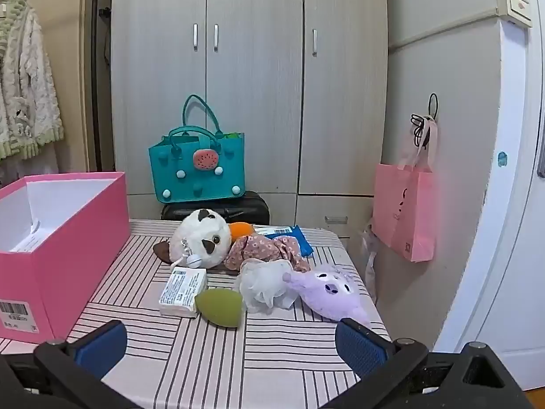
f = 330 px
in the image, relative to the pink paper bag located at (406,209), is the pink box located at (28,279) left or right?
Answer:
left
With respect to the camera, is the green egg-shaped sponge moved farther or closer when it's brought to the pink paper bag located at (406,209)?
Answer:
farther
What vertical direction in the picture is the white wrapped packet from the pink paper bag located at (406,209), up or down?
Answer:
down
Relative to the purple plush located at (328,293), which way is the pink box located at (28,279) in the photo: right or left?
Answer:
left
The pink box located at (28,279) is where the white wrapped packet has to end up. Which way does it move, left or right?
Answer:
left
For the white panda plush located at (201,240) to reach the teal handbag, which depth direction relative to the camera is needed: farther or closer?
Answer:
farther
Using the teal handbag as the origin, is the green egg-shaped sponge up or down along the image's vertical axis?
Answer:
down
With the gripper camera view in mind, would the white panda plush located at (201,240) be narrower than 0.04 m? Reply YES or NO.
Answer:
NO.
